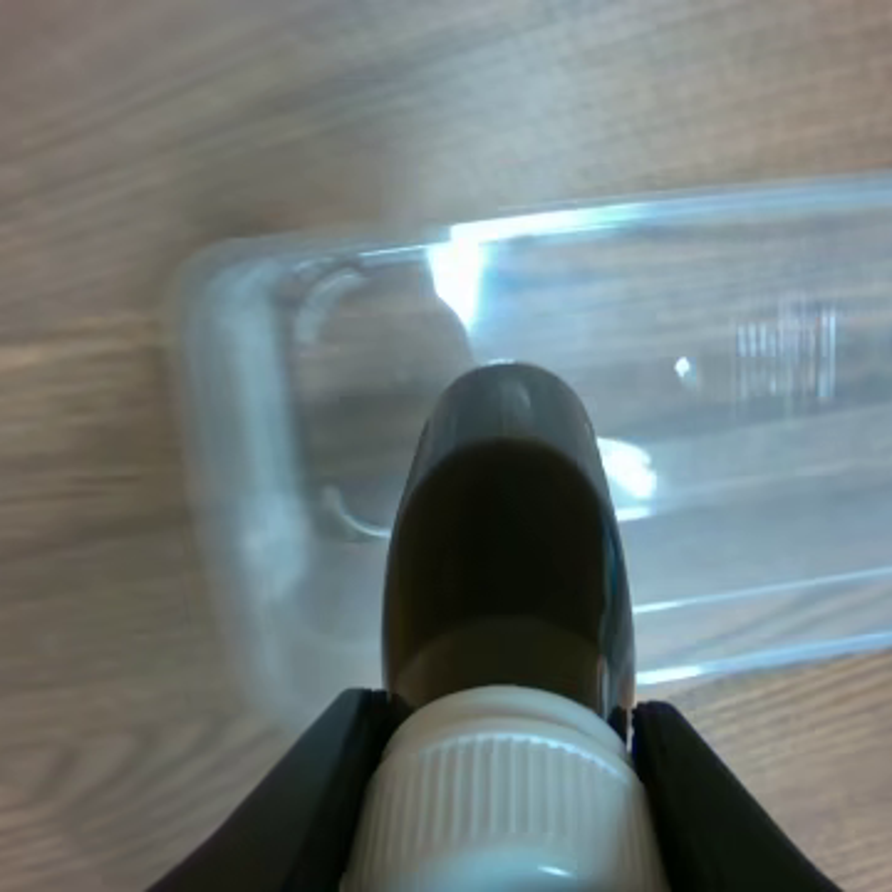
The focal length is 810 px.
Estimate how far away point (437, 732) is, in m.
0.07
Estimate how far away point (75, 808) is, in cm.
32.7
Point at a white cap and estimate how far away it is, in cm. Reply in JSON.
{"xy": [506, 796], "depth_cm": 6.9}
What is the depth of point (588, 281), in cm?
29.4
